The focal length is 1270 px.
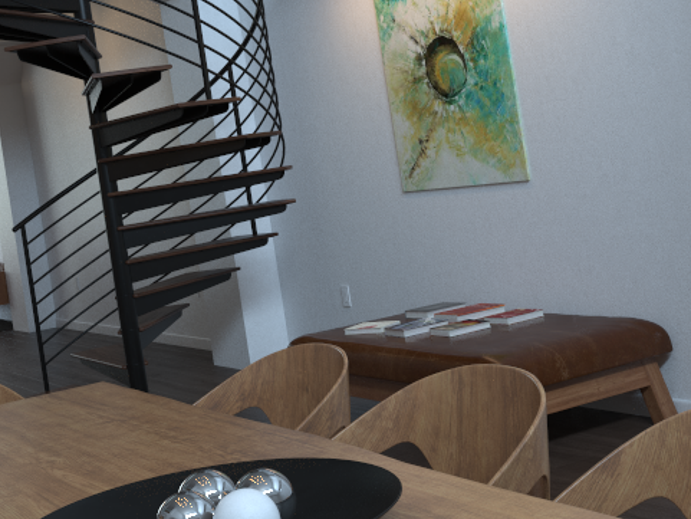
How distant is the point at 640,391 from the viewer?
5.71 m

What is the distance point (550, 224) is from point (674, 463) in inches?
151

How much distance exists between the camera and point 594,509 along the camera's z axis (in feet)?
7.25

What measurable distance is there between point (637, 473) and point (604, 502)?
7 centimetres

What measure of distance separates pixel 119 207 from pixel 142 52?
3433 millimetres

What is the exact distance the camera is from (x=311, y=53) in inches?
301

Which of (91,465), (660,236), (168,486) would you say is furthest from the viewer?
(660,236)

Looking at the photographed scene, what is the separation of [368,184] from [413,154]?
537 mm

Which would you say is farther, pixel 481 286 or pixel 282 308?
pixel 282 308

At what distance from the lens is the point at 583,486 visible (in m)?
2.21

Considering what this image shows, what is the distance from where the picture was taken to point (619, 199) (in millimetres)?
5586

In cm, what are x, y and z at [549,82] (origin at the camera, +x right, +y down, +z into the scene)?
(93, -81, 584)

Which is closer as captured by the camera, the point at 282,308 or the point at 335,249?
the point at 335,249

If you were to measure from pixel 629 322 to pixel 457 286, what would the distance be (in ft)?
4.69

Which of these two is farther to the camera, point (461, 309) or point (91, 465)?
point (461, 309)

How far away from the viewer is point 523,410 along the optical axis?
2.64 meters

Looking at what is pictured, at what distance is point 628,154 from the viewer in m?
5.49

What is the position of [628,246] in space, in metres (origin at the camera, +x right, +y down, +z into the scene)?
(1.21, -0.06, 5.60)

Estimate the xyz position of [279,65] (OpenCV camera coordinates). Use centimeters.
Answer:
(-42, -123, 801)

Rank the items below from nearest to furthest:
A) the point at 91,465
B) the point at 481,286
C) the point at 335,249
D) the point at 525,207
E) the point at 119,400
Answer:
the point at 91,465 < the point at 119,400 < the point at 525,207 < the point at 481,286 < the point at 335,249

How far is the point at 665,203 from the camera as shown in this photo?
5358mm

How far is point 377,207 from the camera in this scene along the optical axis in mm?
7304

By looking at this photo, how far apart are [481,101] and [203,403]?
3.17m
